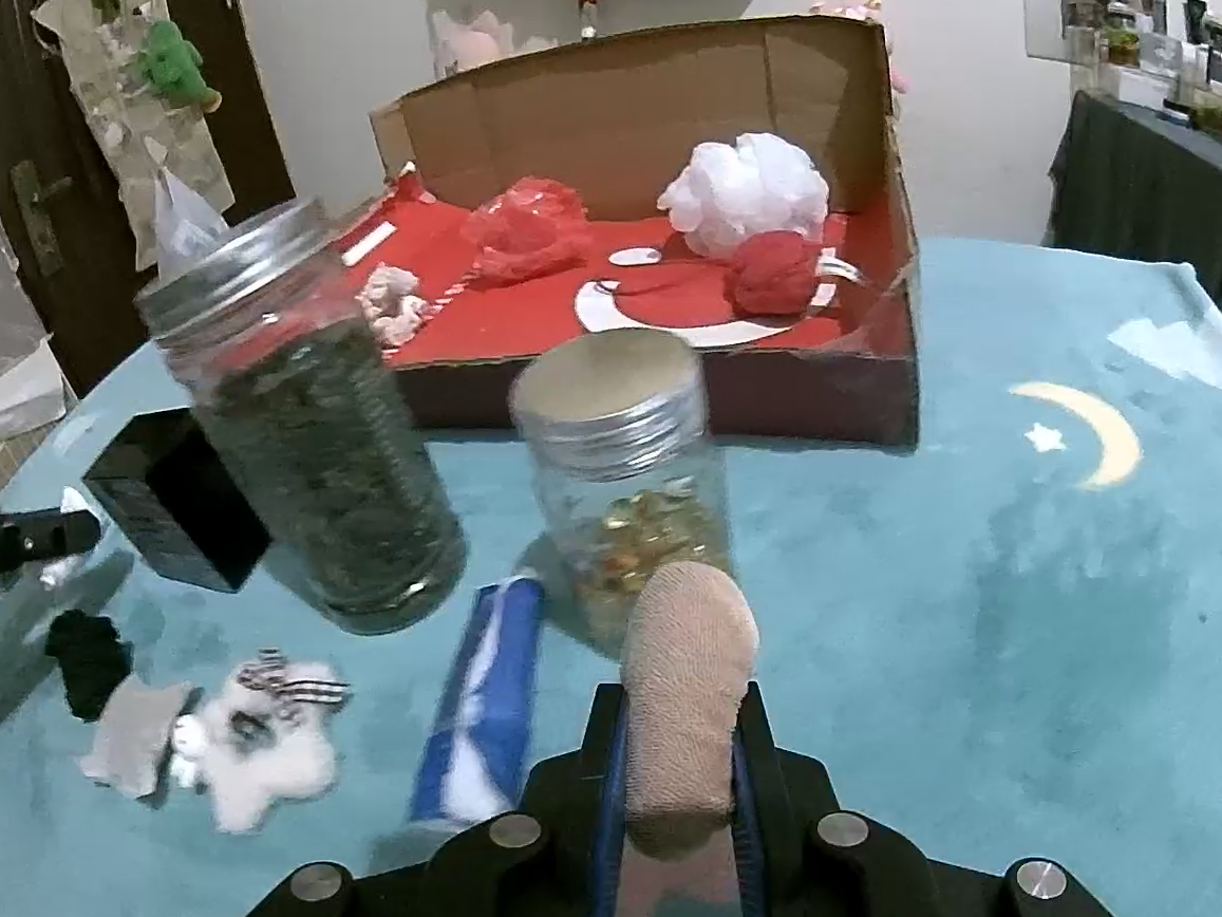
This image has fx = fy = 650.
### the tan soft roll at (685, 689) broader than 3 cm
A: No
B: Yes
A

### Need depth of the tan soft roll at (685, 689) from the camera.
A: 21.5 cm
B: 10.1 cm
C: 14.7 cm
B

